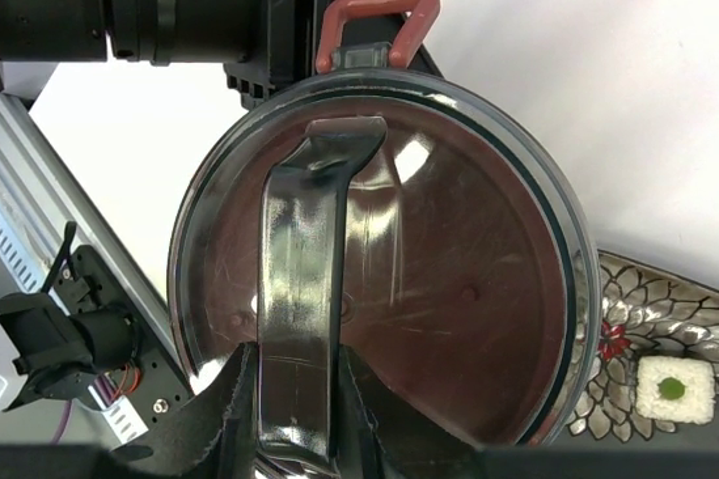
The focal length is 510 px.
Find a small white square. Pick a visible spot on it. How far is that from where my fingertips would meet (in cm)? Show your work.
Where the fingertips would meet: at (299, 352), depth ≈ 14.9 cm
Small white square: at (694, 407), depth ≈ 30.9 cm
Ahead = object depth - fingertip depth = 30.9 - 14.9 = 16.0 cm
Right of the fingertips ≈ 23.9 cm
Down from the fingertips ≈ 5.5 cm
Straight-line distance = √(ahead² + right² + down²) = √(16.0² + 23.9² + 5.5²) = 29.3 cm
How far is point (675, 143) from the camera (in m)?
0.33
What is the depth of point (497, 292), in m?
0.17
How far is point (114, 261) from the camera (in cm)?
51.2
